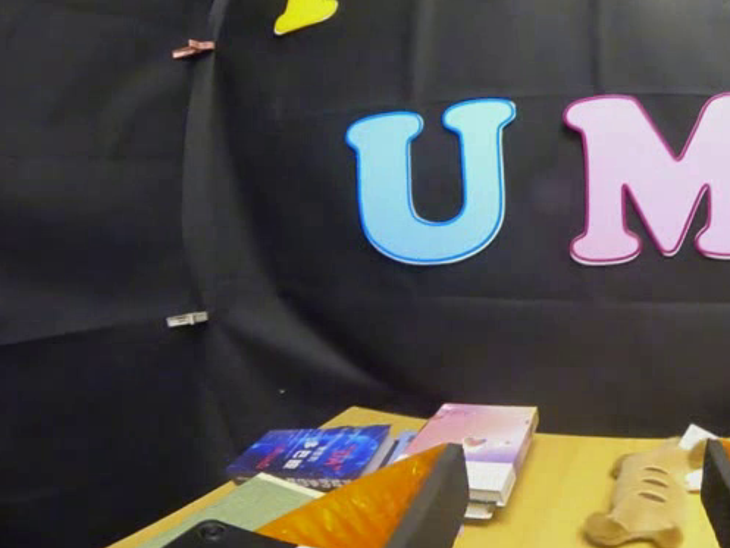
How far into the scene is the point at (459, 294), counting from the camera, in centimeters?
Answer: 87.3 cm.
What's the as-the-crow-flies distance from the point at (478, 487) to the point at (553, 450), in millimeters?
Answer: 257 mm.
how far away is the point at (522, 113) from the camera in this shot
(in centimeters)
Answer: 76.2 cm.
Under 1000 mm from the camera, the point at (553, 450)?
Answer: Yep.
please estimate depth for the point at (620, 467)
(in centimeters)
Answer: 51.9 cm.
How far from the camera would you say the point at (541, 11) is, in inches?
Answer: 28.4 in.
